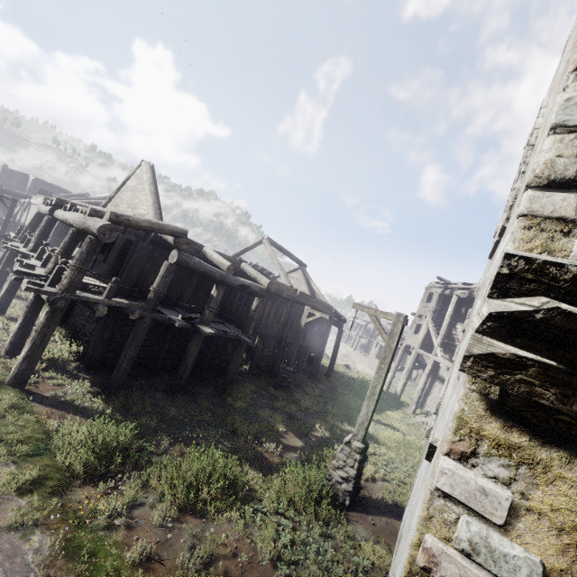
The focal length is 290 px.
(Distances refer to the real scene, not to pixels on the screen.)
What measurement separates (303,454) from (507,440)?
25.4ft

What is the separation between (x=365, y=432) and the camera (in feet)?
24.9

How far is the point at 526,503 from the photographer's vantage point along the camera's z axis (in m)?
3.02

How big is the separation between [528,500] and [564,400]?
1.18m

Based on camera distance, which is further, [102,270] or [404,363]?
[404,363]

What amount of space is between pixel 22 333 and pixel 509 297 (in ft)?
41.7

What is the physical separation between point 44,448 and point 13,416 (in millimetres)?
1411

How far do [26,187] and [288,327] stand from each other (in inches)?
1493

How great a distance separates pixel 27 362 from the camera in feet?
25.2

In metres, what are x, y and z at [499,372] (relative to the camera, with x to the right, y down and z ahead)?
(2.23, 0.89, 3.04)

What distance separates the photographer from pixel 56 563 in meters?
3.80

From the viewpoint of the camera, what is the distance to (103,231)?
8.12 metres

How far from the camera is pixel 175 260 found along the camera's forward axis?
9.99 m

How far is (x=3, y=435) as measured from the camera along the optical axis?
559 centimetres

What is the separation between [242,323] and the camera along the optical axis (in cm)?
1548

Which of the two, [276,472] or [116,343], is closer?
[276,472]

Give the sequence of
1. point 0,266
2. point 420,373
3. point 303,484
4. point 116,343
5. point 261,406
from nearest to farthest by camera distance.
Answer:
point 303,484, point 116,343, point 261,406, point 0,266, point 420,373

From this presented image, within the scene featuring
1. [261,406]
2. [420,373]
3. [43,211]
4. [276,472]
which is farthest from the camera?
[420,373]

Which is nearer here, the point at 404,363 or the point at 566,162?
the point at 566,162

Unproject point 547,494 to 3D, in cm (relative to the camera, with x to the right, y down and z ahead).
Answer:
(265, 211, 295)

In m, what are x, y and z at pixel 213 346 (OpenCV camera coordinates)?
(-3.75, 2.90, 14.38)

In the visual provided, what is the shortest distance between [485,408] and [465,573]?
1726 millimetres

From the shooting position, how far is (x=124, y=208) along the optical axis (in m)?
14.7
